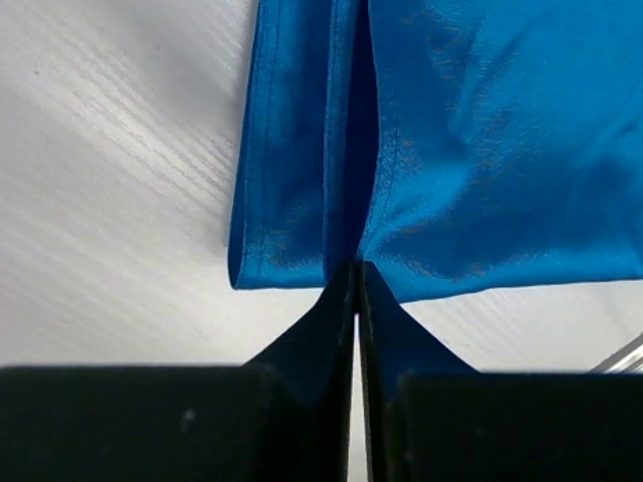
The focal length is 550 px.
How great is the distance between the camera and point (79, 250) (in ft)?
0.599

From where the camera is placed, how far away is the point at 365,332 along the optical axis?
0.321 feet

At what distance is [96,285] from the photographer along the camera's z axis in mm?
192

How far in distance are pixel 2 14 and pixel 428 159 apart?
12.9 cm

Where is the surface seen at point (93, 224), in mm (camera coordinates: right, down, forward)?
(-72, -6, 178)

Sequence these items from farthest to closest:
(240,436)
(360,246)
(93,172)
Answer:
1. (360,246)
2. (93,172)
3. (240,436)

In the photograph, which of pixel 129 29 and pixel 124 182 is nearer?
pixel 129 29

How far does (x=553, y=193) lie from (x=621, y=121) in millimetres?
38

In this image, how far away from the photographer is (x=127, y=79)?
0.507ft

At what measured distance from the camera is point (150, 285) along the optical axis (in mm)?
197

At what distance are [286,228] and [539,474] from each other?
0.520 ft

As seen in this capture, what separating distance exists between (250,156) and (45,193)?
6.2 centimetres

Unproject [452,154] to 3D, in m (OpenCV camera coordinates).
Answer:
(0.046, -0.030, 0.189)

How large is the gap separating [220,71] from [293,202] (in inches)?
1.89

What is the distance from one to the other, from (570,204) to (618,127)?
3.6cm

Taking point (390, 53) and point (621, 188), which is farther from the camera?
point (621, 188)

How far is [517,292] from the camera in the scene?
24.6 cm

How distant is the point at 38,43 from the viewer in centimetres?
14.4

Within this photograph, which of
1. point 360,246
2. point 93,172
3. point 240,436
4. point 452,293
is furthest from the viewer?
point 452,293

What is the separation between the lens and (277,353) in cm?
8.8

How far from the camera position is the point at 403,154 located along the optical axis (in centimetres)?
18.1

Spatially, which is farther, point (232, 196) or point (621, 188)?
point (621, 188)

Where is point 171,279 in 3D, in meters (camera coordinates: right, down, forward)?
(-0.052, 0.013, 0.198)
